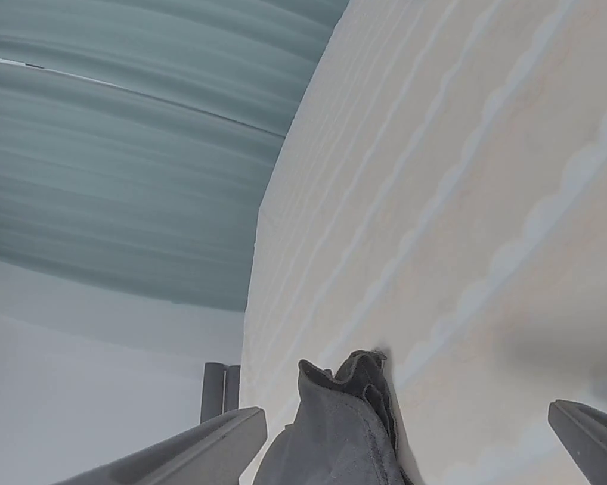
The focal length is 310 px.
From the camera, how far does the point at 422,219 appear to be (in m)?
0.205

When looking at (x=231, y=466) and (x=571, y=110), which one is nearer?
(x=231, y=466)

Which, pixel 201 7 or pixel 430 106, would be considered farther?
pixel 201 7

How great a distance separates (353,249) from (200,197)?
1.693 metres

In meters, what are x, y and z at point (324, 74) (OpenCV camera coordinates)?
(0.039, -0.507, 0.884)

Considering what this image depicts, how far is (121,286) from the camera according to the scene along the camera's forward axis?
94.04 inches

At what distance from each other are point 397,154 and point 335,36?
0.895m

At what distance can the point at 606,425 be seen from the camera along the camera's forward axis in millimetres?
43

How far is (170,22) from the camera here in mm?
1240

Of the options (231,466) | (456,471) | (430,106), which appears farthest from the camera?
(430,106)

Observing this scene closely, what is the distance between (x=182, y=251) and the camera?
2.127 meters

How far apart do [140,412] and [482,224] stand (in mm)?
2622

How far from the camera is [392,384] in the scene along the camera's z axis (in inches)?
7.55

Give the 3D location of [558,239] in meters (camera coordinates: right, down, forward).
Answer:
(0.104, -0.002, 0.099)

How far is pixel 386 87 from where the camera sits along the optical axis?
1.101ft

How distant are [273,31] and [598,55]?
4.818ft

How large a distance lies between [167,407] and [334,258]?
2.376 metres

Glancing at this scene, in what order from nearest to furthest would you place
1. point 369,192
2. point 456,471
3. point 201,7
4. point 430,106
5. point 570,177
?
1. point 570,177
2. point 456,471
3. point 430,106
4. point 369,192
5. point 201,7

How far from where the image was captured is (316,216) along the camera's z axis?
0.478 metres

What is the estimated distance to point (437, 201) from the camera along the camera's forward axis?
0.628 ft

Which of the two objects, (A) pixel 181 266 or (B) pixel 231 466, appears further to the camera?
(A) pixel 181 266

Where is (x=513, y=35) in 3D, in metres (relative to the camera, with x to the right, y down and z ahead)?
(0.125, -0.140, 0.147)

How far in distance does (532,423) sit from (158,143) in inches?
73.77
